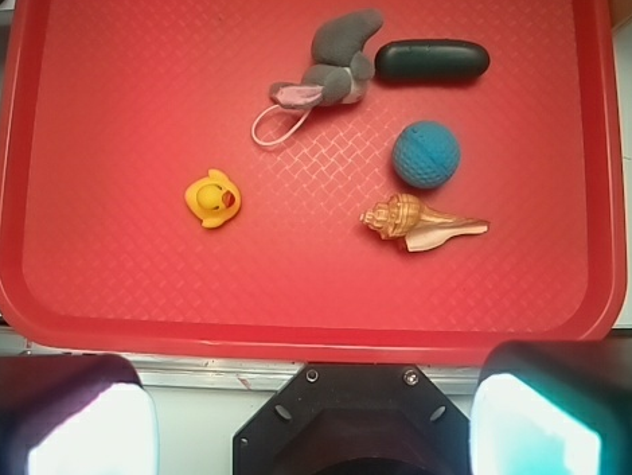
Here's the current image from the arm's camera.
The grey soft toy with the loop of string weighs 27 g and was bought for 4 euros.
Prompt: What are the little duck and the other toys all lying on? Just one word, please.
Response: Tray

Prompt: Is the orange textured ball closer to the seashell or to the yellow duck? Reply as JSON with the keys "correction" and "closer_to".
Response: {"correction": "the ball is blue, not orange", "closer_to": "seashell"}

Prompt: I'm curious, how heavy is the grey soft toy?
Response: 27 g

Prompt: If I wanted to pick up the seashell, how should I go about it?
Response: Gently, since it may chip

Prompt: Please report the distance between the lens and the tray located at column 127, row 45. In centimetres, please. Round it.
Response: Maybe 30 centimetres.

